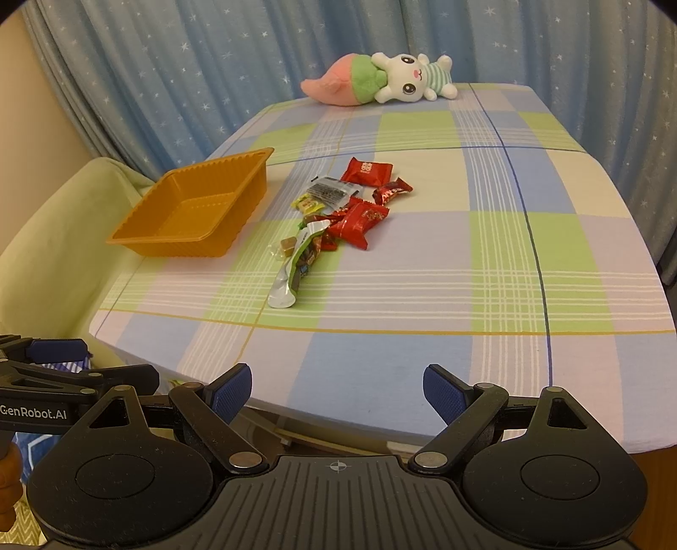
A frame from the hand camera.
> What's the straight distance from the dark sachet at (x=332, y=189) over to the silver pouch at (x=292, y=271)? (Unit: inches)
6.2 in
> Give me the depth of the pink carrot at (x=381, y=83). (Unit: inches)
23.4 in
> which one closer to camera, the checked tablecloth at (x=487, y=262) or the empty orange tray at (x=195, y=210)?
the checked tablecloth
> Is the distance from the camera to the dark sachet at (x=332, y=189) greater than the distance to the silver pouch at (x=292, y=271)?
yes
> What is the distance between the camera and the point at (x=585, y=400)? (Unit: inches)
7.4 in
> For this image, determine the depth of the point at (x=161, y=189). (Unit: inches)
21.1 in
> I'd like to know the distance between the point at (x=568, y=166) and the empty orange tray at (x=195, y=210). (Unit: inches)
25.5 in
